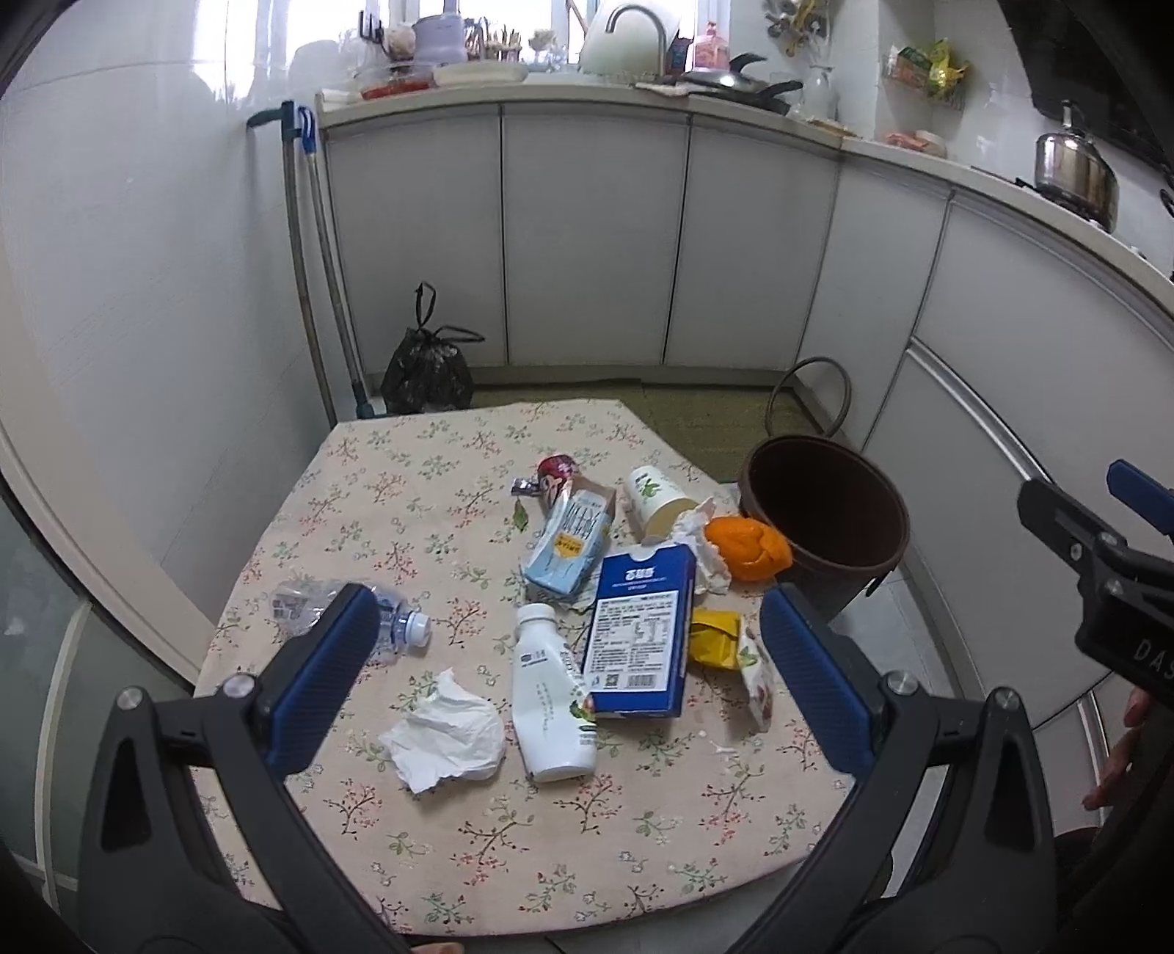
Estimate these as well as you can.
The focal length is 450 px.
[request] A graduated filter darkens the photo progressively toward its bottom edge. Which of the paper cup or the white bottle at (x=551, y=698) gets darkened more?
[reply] The white bottle
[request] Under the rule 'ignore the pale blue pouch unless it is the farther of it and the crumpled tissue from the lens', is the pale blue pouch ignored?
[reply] No
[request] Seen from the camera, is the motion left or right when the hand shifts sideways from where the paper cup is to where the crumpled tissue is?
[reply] Left
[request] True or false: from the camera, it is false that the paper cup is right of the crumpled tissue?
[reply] False
